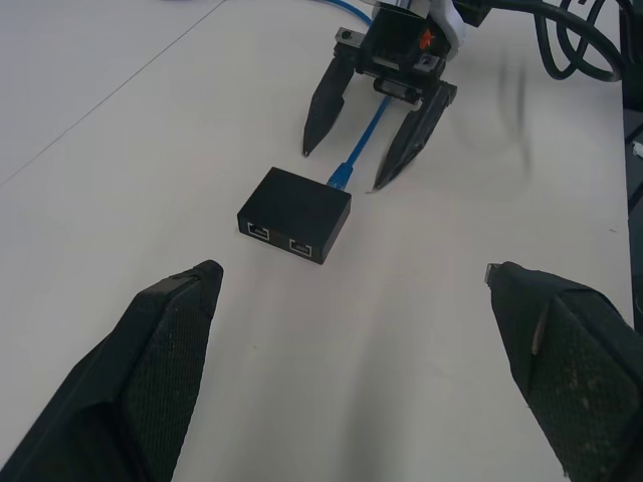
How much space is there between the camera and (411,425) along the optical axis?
7.13 inches

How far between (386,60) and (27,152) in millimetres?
248

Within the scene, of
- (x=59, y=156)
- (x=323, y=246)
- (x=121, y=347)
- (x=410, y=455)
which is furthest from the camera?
(x=59, y=156)

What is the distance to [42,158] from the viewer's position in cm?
26.7

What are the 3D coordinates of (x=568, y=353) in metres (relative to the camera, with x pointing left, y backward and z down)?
(-0.043, -0.068, 0.019)

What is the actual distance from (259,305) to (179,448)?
0.138m

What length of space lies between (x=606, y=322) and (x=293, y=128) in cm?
24.7

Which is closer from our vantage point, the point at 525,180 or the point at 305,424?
the point at 305,424

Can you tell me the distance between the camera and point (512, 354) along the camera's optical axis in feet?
0.283

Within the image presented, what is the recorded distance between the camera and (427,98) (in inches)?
9.31

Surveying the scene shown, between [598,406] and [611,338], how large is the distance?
0.011m

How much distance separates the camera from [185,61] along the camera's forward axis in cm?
33.4

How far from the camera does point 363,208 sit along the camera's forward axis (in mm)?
248

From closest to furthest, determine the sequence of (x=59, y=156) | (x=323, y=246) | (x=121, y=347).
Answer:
(x=121, y=347) → (x=323, y=246) → (x=59, y=156)

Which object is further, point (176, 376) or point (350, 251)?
point (350, 251)

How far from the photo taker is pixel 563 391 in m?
0.070

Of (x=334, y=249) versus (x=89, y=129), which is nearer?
(x=334, y=249)

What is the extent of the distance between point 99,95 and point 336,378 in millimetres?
279

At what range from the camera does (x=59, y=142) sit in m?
0.275

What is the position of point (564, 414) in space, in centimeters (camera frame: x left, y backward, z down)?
(-4.3, -7.0, 3.1)

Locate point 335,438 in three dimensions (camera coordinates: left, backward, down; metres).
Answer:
(-0.006, -0.177, 0.088)

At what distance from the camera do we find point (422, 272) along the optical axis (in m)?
0.226
